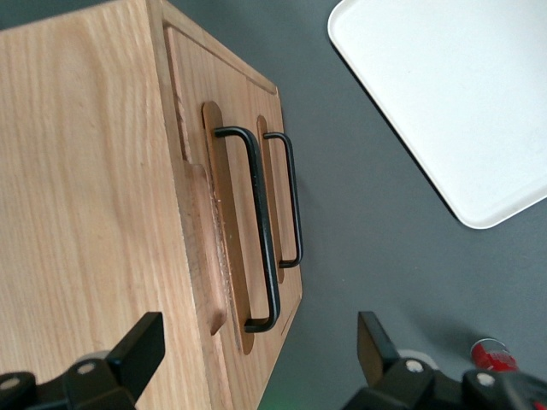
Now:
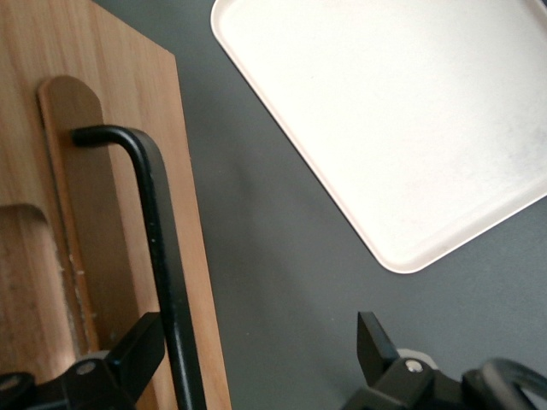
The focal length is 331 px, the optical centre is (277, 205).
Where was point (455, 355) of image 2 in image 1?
[519, 296]
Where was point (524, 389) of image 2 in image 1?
on the gripper
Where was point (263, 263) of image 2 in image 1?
[361, 221]
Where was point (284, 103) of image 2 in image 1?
[385, 93]
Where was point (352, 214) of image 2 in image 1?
[438, 182]
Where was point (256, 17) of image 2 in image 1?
[365, 24]
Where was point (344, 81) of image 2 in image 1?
[436, 75]
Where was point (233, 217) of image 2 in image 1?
[338, 184]
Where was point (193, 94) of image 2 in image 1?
[309, 86]
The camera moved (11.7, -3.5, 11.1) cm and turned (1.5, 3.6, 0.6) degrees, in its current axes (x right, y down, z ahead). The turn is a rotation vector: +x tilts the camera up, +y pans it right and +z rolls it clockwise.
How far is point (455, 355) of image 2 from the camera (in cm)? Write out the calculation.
In image 1: (519, 296)
Lens distortion: small
Without the rotation = (519, 296) rotated by (-1.5, -3.6, -0.6) degrees = (491, 299)
Shift in y = 299 − 355 = -56 px
Pixels from centre = 299 − 205 = 94 px
Depth = (focal length × move down − pixels from centre × move ahead) / shift = (331 × (-3.5) − 94 × 11.1) / (-56) = (-1158.5 − 1043.4) / (-56) = -2201.9 / (-56) = 39.3 cm
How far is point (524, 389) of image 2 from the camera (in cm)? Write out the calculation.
In image 1: it moves with the camera, so can't triangulate
Depth by eye ≈ 9.4 cm
